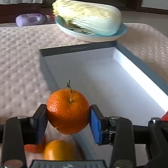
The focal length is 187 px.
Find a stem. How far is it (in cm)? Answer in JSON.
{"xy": [71, 92], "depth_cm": 15.0}
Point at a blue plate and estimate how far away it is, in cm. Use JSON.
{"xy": [121, 31], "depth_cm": 49.0}
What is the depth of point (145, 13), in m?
2.619
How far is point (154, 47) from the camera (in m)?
0.489
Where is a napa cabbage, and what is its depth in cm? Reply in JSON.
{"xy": [86, 16], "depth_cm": 47.8}
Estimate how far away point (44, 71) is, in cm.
32.6
